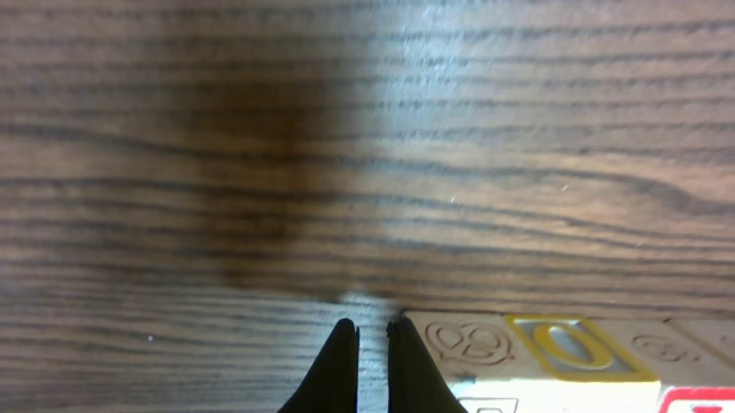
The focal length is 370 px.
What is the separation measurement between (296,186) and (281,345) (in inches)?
1.90

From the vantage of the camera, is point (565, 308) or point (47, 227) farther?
point (565, 308)

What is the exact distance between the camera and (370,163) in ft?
0.320

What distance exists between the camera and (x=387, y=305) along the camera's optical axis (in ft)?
0.360

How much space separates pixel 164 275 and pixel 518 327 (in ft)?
0.329

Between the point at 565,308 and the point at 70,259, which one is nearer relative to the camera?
the point at 70,259

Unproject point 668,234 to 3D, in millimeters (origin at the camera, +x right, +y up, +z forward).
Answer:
(93, -8, 114)

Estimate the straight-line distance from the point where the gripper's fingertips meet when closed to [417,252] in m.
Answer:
0.028

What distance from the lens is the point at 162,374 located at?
10.7cm

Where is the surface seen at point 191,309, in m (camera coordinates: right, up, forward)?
(-0.049, -0.028, 0.103)

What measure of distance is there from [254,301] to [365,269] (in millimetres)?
32

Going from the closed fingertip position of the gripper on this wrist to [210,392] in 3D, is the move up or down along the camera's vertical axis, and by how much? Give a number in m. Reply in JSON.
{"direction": "down", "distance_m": 0.022}

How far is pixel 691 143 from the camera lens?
0.107m

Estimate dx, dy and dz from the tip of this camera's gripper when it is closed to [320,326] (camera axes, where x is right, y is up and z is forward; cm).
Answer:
(-1.3, -0.1, 1.4)

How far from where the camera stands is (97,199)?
0.301 ft

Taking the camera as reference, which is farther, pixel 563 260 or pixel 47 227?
pixel 563 260

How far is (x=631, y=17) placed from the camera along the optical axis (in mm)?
95

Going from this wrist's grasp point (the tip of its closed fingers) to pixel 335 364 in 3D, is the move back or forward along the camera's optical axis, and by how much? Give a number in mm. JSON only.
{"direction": "back", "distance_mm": 25}

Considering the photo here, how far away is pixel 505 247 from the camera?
10.9cm

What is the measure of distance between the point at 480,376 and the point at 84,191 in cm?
10.5

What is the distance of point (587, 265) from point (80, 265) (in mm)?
143

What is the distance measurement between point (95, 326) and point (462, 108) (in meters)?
0.115

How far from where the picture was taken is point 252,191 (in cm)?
9.6

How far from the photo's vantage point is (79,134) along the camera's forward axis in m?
0.087

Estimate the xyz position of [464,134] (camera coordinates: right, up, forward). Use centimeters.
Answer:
(2.5, 1.9, 9.8)
